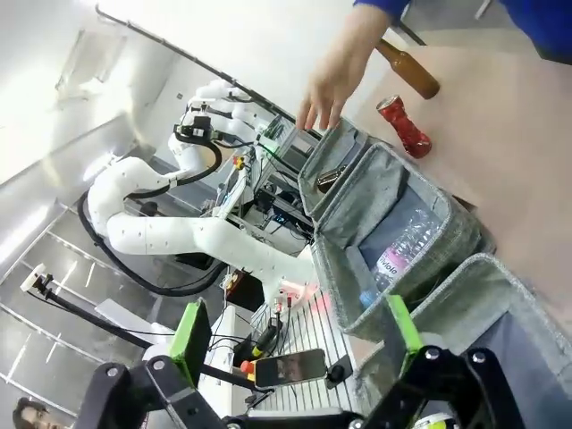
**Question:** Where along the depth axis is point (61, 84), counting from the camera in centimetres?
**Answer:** Approx. 197 centimeters.

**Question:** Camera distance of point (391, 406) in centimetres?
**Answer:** Approx. 8 centimeters.

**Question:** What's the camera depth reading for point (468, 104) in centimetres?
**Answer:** Approx. 53 centimeters.

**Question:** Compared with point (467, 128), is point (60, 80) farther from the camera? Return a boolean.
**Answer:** True

